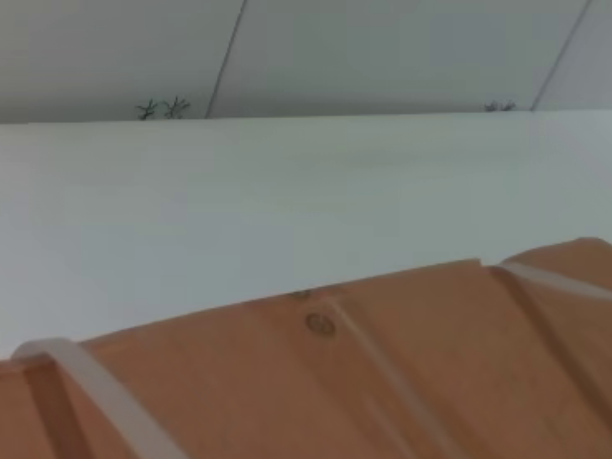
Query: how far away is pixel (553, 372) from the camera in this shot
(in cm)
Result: 59.6 cm
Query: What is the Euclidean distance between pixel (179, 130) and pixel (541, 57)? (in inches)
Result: 16.2 in
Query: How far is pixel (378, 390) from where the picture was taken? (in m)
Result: 0.528 m
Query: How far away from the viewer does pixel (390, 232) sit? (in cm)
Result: 72.0 cm
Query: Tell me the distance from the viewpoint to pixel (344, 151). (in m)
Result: 0.822 m
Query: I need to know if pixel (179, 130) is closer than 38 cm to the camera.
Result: No
